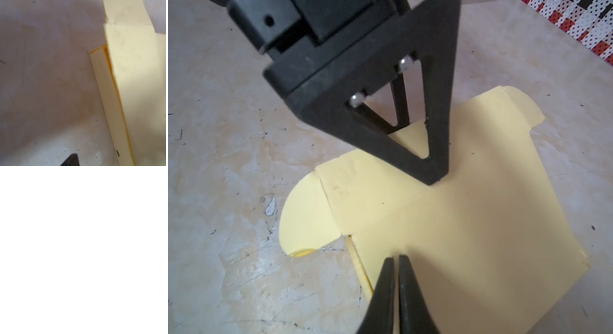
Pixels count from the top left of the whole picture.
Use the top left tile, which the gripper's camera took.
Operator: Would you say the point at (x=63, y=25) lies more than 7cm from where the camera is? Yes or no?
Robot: yes
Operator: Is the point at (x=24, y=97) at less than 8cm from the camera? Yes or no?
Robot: no
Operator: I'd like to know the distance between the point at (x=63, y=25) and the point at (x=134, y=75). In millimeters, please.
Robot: 98mm
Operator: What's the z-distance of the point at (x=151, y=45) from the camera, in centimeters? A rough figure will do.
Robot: 7cm
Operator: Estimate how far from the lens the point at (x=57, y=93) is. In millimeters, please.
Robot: 137mm
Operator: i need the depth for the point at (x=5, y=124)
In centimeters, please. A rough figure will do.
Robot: 13cm
